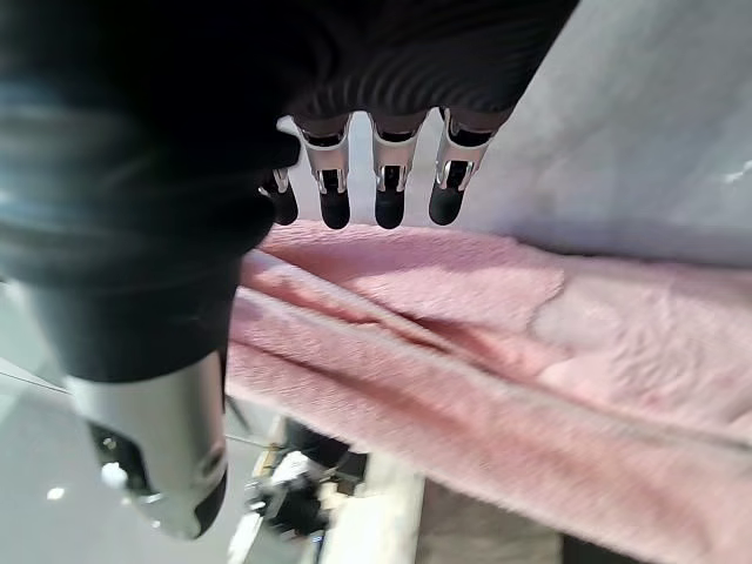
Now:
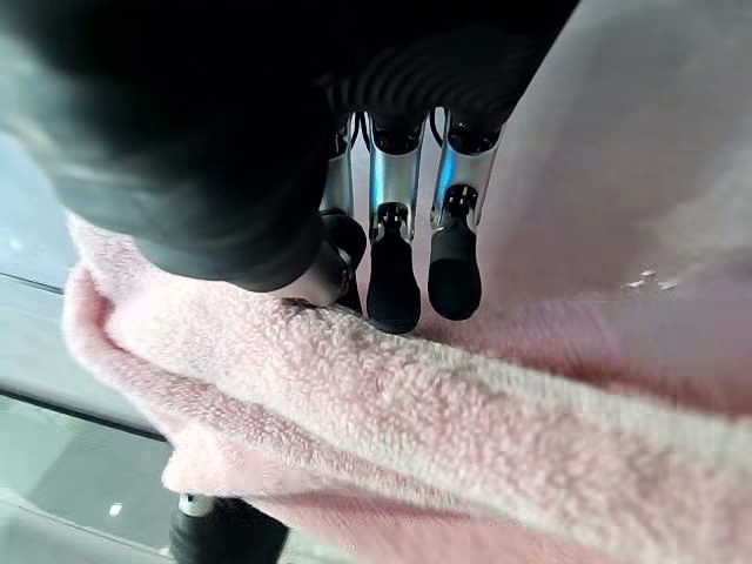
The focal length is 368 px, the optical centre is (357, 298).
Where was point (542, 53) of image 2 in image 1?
on the gripper
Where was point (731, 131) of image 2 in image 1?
out of view
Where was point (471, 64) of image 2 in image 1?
on the gripper
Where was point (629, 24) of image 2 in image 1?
out of view
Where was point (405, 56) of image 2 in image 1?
on the gripper
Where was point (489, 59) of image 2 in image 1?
on the gripper
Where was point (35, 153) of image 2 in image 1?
moved
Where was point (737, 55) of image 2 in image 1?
out of view
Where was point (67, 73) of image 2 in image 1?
on the gripper
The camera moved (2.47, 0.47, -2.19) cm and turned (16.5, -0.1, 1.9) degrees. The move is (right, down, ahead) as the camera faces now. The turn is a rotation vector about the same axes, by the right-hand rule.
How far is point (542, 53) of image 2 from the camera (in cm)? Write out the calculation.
In image 1: it moves with the camera, so can't triangulate
Estimated depth ≈ 7.3 cm
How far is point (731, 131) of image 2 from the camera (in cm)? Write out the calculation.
In image 1: out of view, so can't triangulate
Estimated depth ≈ 14.4 cm
